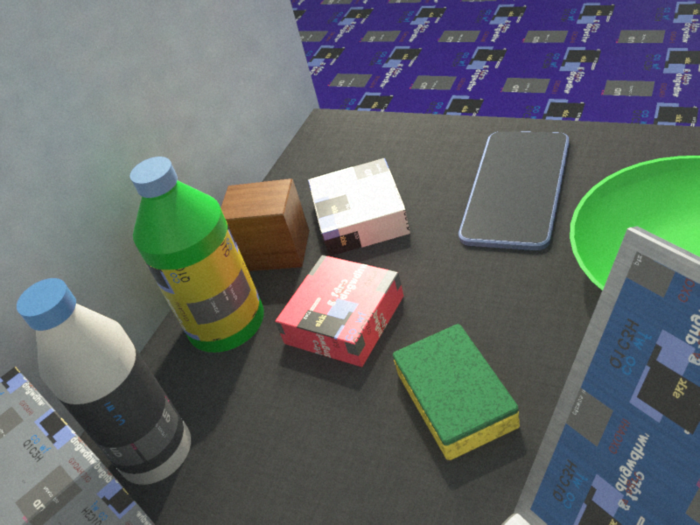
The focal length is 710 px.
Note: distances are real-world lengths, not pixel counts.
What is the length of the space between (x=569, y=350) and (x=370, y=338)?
0.15 meters

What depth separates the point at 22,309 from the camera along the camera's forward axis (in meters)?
0.41

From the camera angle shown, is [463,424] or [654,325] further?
[463,424]

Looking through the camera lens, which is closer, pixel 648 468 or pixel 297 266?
pixel 648 468

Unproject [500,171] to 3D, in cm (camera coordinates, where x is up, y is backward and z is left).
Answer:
(8.6, -66.9, -14.1)

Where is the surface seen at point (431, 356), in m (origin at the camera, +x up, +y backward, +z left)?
(-0.067, -0.511, -0.059)

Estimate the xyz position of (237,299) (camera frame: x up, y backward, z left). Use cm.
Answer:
(-2.9, -56.7, 8.9)

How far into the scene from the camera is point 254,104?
71.9 centimetres

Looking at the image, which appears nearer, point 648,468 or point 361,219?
point 648,468

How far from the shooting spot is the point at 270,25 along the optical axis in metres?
0.73

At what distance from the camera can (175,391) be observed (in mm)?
570

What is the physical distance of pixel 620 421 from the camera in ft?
1.20

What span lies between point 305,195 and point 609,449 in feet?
1.38

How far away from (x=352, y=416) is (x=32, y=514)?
0.24 meters

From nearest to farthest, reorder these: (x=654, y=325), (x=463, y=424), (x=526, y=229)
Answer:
1. (x=654, y=325)
2. (x=463, y=424)
3. (x=526, y=229)

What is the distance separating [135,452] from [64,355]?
9.8 cm

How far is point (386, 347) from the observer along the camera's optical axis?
0.56 meters

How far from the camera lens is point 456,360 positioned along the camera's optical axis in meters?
0.50

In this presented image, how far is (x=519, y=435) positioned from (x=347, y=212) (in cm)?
25.3

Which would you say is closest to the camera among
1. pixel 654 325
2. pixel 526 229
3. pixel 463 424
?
pixel 654 325

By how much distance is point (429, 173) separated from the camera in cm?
70.2

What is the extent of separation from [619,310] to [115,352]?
0.29 meters

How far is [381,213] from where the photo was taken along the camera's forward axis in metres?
0.63
